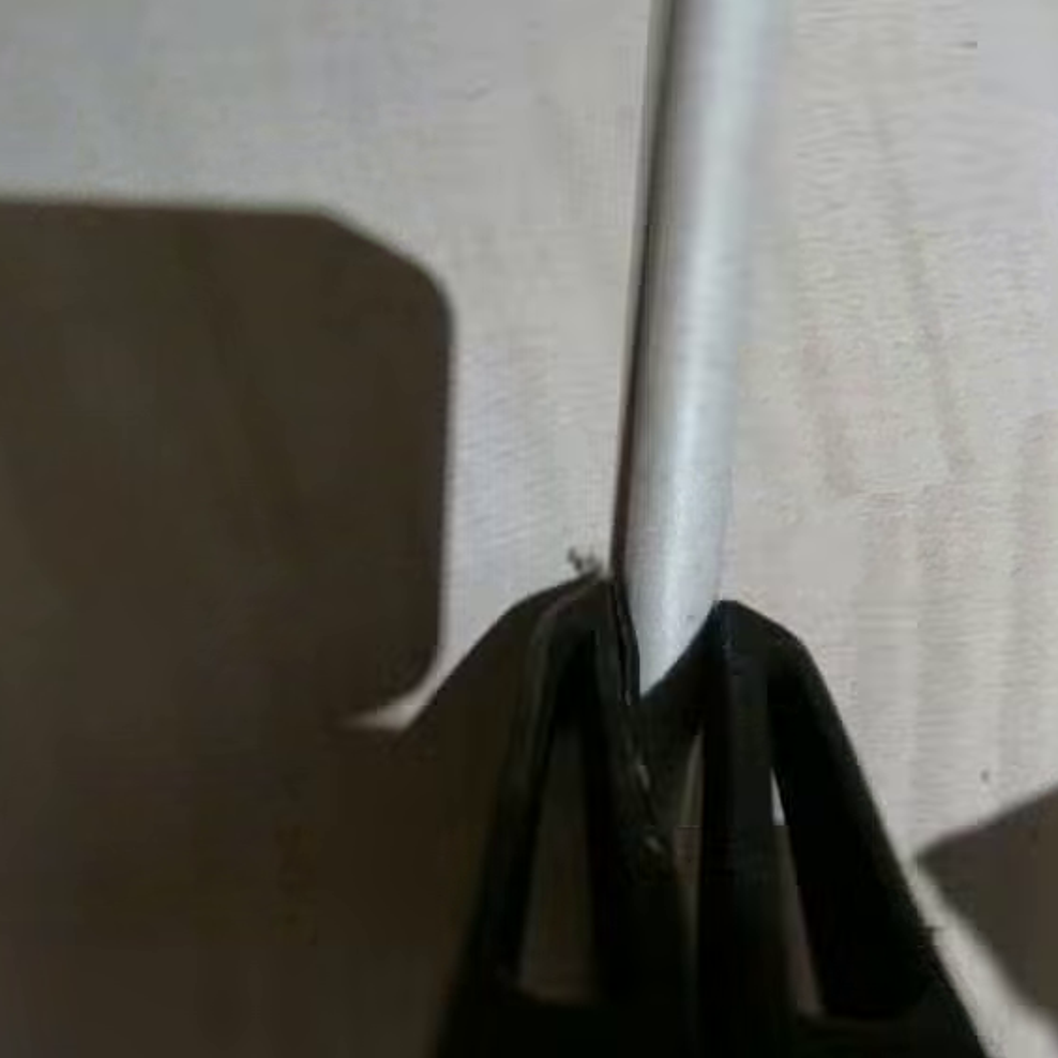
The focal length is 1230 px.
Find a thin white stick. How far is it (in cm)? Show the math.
Location: (711, 47)
Edges: (634, 328), (740, 339)
Span in the image = sqrt((740 - 634)^2 + (339 - 328)^2) = 107 px
True span: about 1.1 cm
Depth = focal length * true span / span in the image = 1230 * 1.1 / 107 = 12.6 cm
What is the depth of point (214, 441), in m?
0.115
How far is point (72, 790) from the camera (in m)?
0.119
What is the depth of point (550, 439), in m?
0.122
